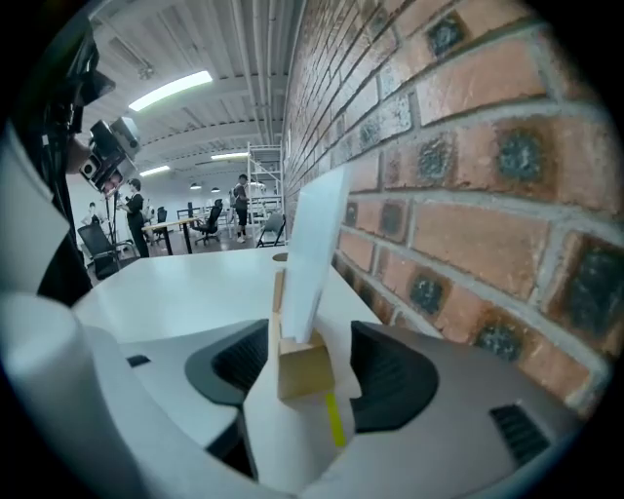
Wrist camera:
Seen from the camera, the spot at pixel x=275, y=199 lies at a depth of 268.0 centimeters.
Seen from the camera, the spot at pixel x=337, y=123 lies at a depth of 26.1 centimeters.
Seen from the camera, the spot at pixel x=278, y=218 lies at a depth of 134.0 centimeters.
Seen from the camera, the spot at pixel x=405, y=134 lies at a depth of 11.7 centimeters.
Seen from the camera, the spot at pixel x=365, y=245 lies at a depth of 22.6 centimeters.
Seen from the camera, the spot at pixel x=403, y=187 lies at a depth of 13.8 centimeters.
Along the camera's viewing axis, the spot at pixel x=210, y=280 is 24.3 centimeters out.
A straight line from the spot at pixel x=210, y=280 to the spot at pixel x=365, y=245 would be 28.4 centimeters long.
